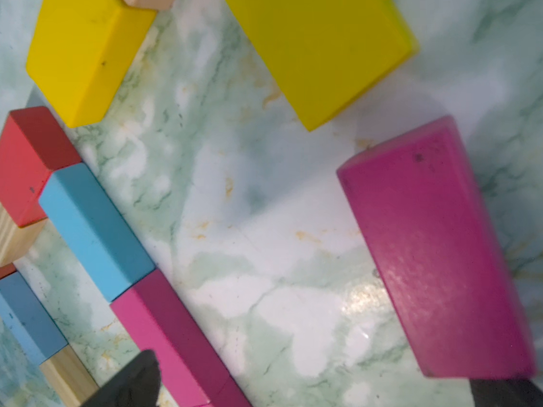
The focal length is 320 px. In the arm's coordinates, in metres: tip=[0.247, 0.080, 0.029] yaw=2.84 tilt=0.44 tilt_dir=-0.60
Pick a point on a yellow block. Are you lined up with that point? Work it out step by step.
Yellow block: at (302, 10)
Spot straight below the gripper: (335, 314)
Error right in the image ≈ -0.004 m
Error up in the image ≈ 0.090 m
Image right, in the arm's axes = (cos(yaw), sin(yaw)) = (cos(2.84), sin(2.84)) = (-0.955, 0.297)
Image up, in the arm's axes = (-sin(yaw), cos(yaw)) = (-0.297, -0.955)
Move = error right · image right + error up · image up = -0.004 · (-0.955, 0.297) + 0.090 · (-0.297, -0.955) = (-0.023, -0.087) m
Target = tip + move = (0.247, 0.080) + (-0.023, -0.087) = (0.224, -0.007) m
Distance to move = √((-0.023)² + (-0.087)²) = 0.090 m
Lined up (within 0.02 m)? 0.090 ≥ 0.02, so no
